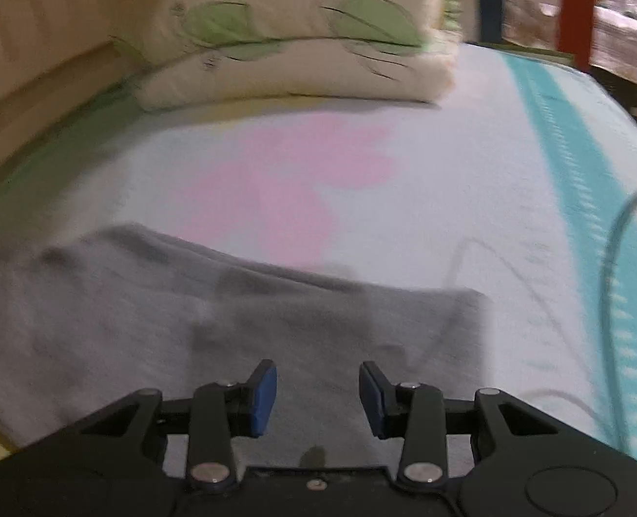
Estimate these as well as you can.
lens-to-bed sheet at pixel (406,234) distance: 26.7 centimetres
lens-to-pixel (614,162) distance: 33.0 centimetres
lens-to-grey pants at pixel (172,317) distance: 22.5 centimetres
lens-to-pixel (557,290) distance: 21.1 centimetres
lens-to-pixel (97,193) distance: 39.0 centimetres
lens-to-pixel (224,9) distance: 44.7 centimetres
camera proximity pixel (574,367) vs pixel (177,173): pixel (574,367)
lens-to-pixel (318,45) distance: 46.0 centimetres
